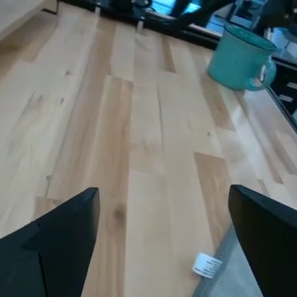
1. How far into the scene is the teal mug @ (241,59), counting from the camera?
51.2 centimeters.
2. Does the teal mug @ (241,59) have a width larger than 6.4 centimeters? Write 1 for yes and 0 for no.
1
